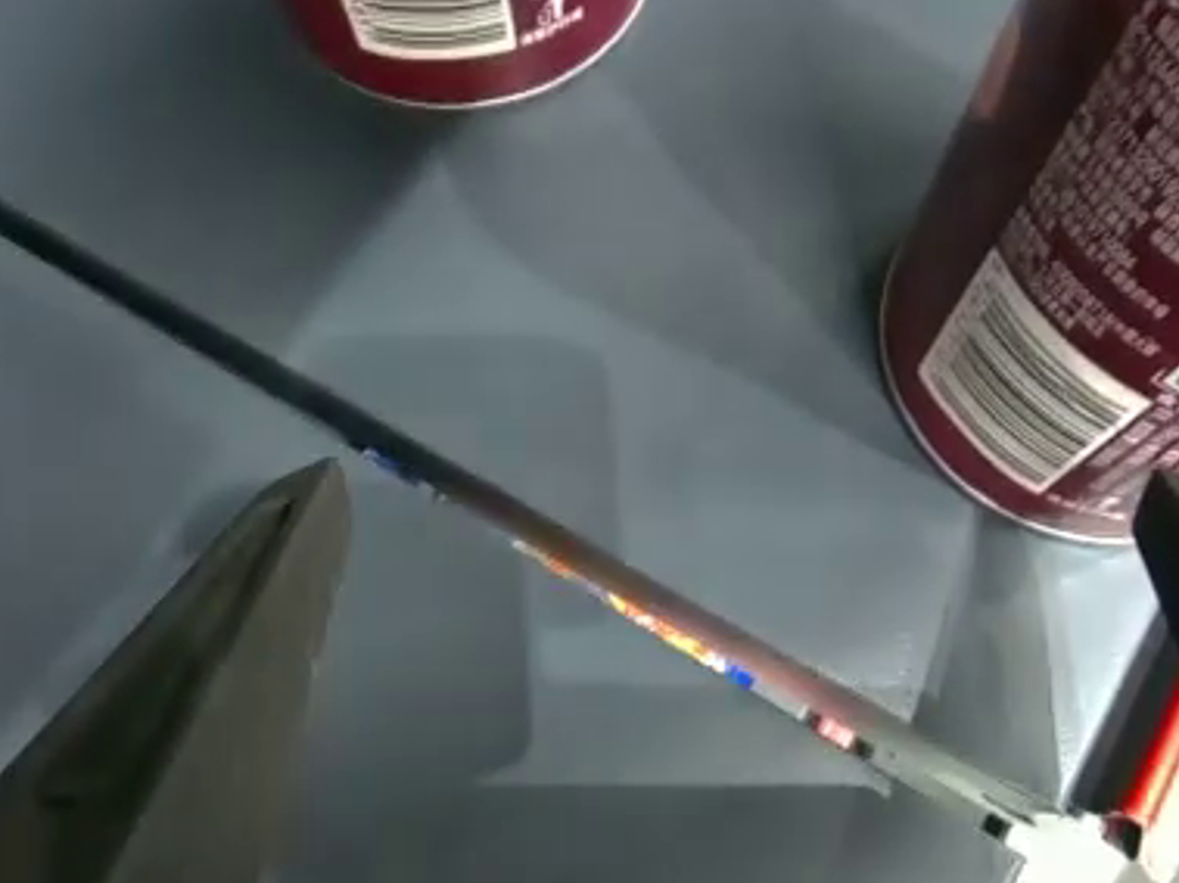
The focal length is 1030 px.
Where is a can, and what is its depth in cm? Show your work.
Location: (437, 35)
Opposite edges: (306, 38), (617, 38)
Size in the image = 617 − 306 = 311 px
Actual size ≈ 5.1 cm
Distance from the camera = focal length × actual size ÷ size in the image = 1030 × 5.1 ÷ 311 = 16.9 cm
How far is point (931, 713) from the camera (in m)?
0.149
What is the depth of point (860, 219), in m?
0.172
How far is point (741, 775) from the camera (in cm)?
14.7
